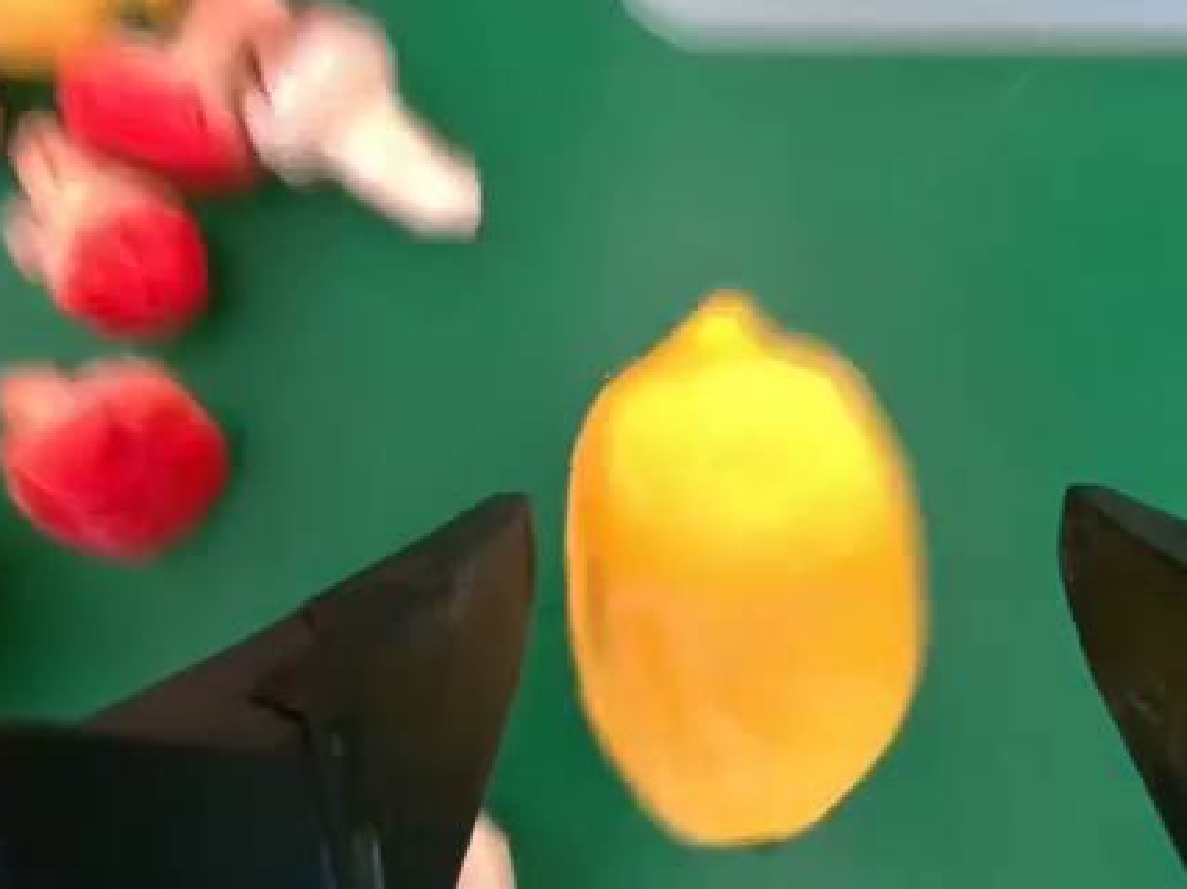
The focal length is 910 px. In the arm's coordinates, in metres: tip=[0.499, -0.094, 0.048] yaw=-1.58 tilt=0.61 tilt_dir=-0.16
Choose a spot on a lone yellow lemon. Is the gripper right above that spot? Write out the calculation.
Lone yellow lemon: at (740, 570)
Spot straight below the gripper: (753, 557)
Offset right in the picture ≈ -0.002 m
Offset up in the picture ≈ -0.002 m
Picture right, in the arm's axes = (cos(yaw), sin(yaw)) = (cos(-1.58), sin(-1.58)) = (-0.009, -1.000)
Picture up, in the arm's axes = (-sin(yaw), cos(yaw)) = (1.000, -0.009)
Move = offset right × picture right + offset up × picture up = -0.002 × (-0.009, -1.000) + (-0.002) × (1.000, -0.009) = (-0.002, 0.002) m
Goal = tip + move = (0.499, -0.094) + (-0.002, 0.002) = (0.497, -0.092) m
Distance to move = √((-0.002)² + 0.002²) = 0.003 m
Lined up (within 0.02 m)? 0.003 < 0.02, so yes
